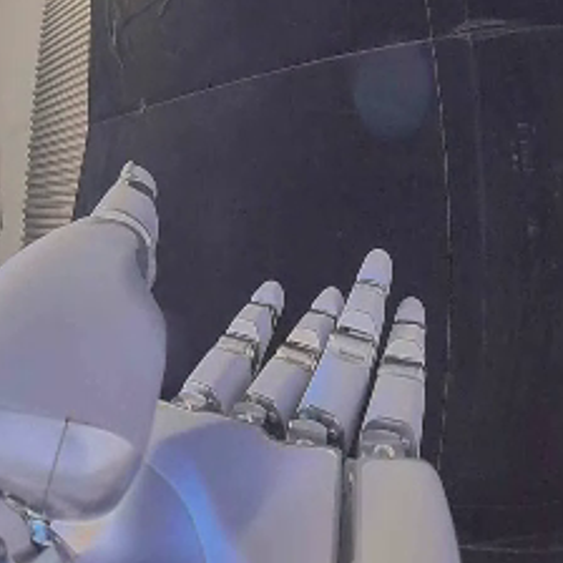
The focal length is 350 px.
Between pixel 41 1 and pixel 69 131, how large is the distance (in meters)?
0.719

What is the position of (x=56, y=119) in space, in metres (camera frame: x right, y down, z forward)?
(-0.841, -0.495, 1.035)

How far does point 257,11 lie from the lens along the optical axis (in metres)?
0.708

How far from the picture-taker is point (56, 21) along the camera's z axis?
3.401 feet

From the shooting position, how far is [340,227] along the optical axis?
2.205ft

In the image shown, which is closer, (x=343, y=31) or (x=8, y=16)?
(x=343, y=31)

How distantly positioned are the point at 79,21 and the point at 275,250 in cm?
105.8

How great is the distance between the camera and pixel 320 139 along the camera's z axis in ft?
2.227

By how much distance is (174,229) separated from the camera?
2.697ft

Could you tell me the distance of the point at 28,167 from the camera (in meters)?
1.132

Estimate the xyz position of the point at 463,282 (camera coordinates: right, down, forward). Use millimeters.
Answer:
(323, 11, 588)

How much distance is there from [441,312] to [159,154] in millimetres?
718

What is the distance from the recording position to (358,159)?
2.144 feet

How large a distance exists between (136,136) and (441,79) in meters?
0.770

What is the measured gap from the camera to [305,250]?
69.9 centimetres

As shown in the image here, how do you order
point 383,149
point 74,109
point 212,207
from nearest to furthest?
point 383,149 < point 212,207 < point 74,109

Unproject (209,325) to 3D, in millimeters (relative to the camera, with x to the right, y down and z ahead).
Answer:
(-163, 83, 784)

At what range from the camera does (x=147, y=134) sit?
84.8 cm

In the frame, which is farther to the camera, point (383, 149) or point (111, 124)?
point (111, 124)

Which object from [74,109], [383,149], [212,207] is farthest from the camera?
[74,109]

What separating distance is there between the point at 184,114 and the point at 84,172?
44.4 cm

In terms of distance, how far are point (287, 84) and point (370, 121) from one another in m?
0.191
